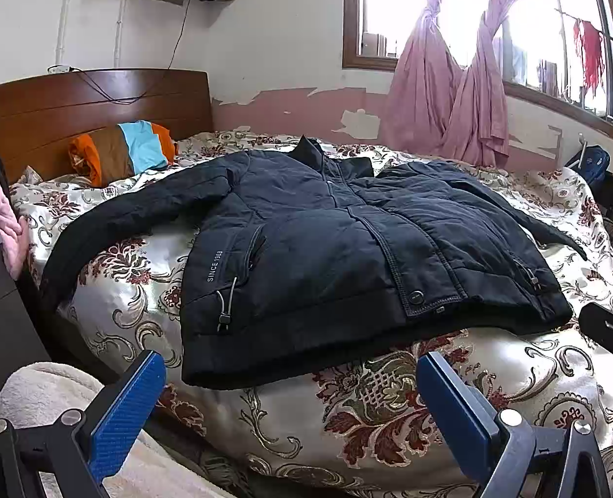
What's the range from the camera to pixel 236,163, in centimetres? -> 63.0 centimeters
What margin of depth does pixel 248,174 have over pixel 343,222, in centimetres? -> 23.0 centimeters
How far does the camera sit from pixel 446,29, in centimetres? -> 116.4 centimeters
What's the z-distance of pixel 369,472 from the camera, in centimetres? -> 24.0 centimeters
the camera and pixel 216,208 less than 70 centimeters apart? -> yes
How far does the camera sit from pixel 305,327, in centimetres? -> 26.0 centimeters
